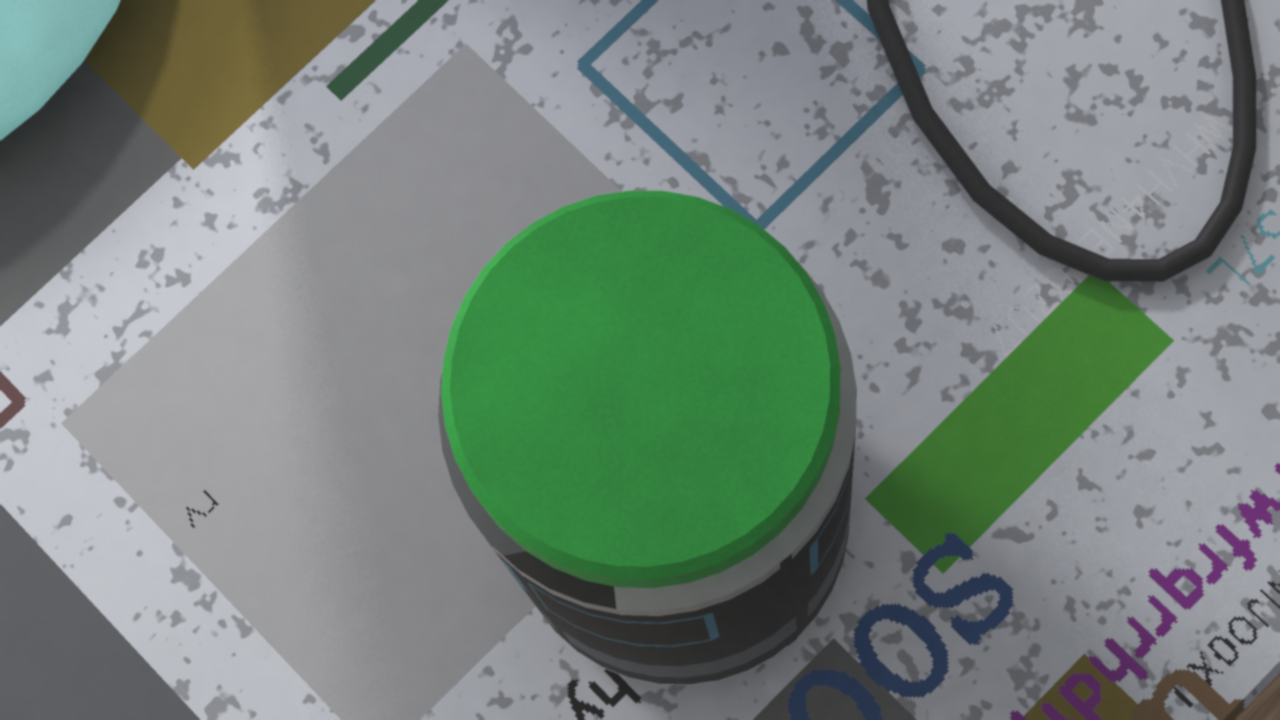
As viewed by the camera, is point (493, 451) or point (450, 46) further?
point (450, 46)

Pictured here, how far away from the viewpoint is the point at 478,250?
0.627m

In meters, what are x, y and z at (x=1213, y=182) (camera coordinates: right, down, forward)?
(0.145, -0.045, 0.618)

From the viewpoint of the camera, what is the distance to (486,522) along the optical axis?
47.7 centimetres

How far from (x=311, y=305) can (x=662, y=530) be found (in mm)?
198

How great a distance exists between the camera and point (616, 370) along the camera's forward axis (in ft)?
1.522

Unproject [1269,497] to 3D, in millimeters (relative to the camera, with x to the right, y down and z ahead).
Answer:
(154, 34, 597)

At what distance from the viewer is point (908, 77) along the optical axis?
2.048 feet

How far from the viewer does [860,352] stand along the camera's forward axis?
2.012 feet

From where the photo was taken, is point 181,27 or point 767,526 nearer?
point 767,526

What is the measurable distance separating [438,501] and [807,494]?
0.558 feet

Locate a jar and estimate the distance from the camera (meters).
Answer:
(655, 432), 0.461 meters

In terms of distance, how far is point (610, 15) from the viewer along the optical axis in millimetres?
641

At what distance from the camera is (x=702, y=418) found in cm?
46.1

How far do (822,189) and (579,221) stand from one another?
164 mm

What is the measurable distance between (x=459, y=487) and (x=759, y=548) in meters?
0.061

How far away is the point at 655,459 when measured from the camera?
45.9cm
